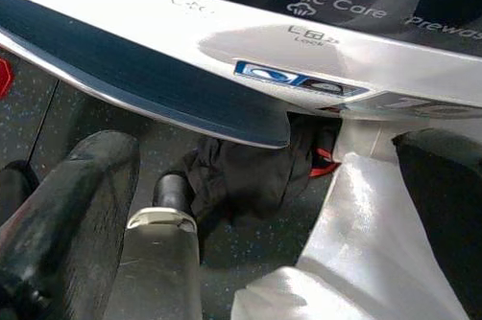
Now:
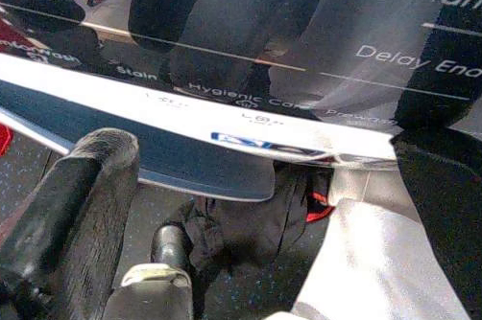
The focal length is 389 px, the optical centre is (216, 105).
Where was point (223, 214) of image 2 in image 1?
[226, 165]
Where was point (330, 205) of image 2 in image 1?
[335, 162]
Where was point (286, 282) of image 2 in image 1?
[286, 234]
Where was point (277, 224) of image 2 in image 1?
[280, 178]
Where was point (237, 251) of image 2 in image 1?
[239, 202]
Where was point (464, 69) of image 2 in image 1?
out of view
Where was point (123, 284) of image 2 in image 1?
[127, 228]
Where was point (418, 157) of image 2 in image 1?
on the gripper
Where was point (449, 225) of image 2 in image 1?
on the gripper
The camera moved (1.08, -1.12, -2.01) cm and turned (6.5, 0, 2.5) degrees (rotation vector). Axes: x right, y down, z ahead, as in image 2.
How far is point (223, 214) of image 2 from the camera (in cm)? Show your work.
Match in image 1: (226, 165)
Lens distortion: small
Without the rotation = (226, 165) rotated by (-6.5, 0, -2.5) degrees = (230, 211)
Disparity in x = 230 - 223 = 7 px, too small to triangulate
Depth: about 59.2 cm
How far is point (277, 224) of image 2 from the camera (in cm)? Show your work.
Match in image 1: (280, 178)
Lens distortion: small
Without the rotation = (280, 178) rotated by (-6.5, 0, -2.5) degrees = (286, 222)
Disparity in x = 286 - 277 = 9 px, too small to triangulate
Depth: about 59.8 cm
